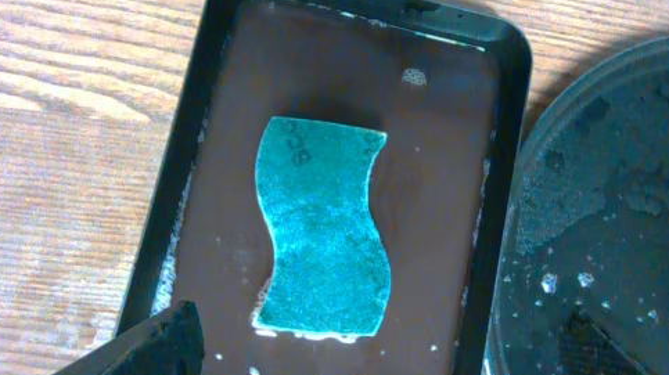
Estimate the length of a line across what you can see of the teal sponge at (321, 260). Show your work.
Actual span: about 11.7 cm
Endpoints: (321, 338), (323, 122)
Span in pixels = sqrt((323 - 321)^2 + (338 - 122)^2) = 216 px
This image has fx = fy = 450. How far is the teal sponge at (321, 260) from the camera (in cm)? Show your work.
Depth = focal length * actual span / span in pixels = 450 * 11.7 / 216 = 24.4 cm
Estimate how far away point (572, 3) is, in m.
0.317
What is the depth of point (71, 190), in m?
0.256
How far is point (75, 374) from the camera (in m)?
0.063
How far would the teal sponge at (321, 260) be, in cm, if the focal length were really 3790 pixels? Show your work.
Depth = focal length * actual span / span in pixels = 3790 * 11.7 / 216 = 205.3 cm
